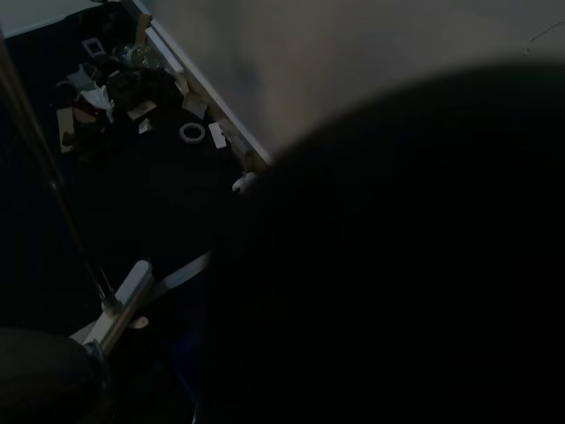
Input: Determine whether the spot at pixel <399, 57> is located at a distance greater than 20 centimeters from the camera.
Output: yes
Input: From the spot at pixel <180, 165>, how far is the spot at pixel <399, 57> (cm)?
Output: 58.7
Input: Along the viewing direction, how far away is the spot at pixel <352, 20> (cm)?
Output: 34.5
